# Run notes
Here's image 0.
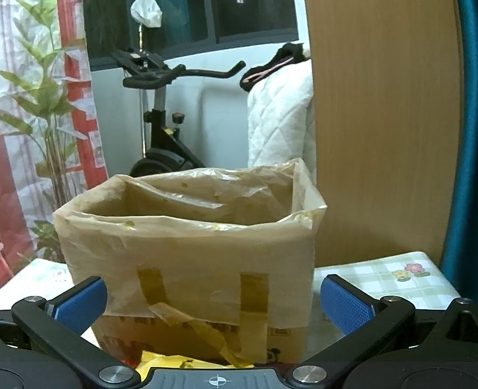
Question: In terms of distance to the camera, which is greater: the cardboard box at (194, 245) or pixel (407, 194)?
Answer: pixel (407, 194)

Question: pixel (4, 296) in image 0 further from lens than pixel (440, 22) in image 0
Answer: yes

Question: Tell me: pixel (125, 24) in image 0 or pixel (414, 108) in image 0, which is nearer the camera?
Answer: pixel (414, 108) in image 0

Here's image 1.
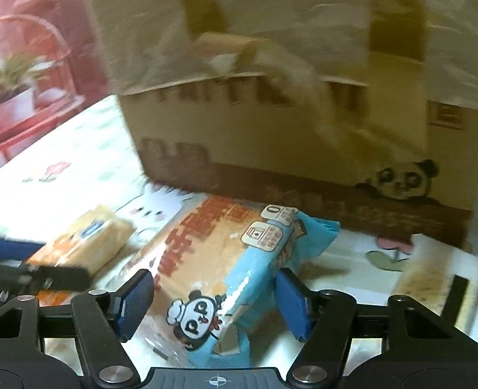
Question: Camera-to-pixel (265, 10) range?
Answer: about 16.4 centimeters

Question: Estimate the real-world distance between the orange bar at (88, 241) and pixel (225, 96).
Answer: about 14.1 centimeters

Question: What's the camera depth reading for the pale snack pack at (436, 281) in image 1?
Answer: about 15.8 centimeters

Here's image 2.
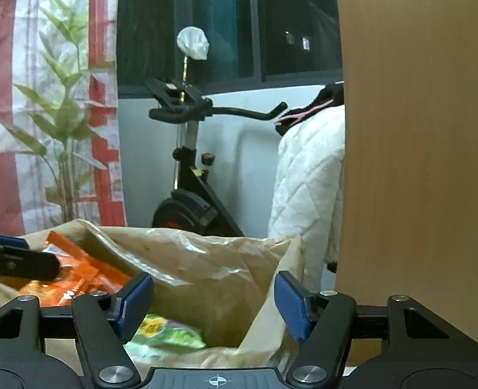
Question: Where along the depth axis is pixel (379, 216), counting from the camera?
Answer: about 49.8 centimeters

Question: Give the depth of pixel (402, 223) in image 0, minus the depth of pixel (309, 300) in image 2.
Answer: 55.9 centimeters

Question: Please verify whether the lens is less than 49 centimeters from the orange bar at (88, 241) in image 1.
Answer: yes

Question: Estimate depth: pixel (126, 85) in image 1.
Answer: about 25.8 centimeters

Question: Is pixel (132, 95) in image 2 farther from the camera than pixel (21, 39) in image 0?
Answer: yes

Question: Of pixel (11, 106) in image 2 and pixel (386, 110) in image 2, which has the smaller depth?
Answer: pixel (386, 110) in image 2

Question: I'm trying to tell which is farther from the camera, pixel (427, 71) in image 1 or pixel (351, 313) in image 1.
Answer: pixel (427, 71) in image 1

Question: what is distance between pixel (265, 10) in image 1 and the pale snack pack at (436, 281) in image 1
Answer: about 18.0 centimeters

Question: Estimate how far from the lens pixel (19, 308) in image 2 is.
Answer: about 7.2 centimeters

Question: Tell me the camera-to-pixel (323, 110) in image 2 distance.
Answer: about 82.3 centimeters

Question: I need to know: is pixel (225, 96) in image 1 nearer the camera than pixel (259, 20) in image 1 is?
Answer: no

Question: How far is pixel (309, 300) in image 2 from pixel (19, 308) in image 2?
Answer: about 8.5 centimeters

